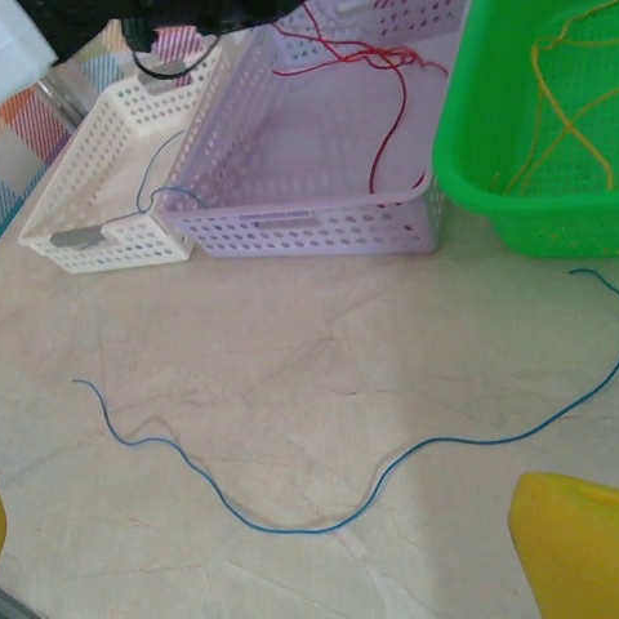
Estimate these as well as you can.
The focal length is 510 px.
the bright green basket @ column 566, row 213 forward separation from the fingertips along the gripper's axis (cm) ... 21.0
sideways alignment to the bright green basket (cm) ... right 17.7
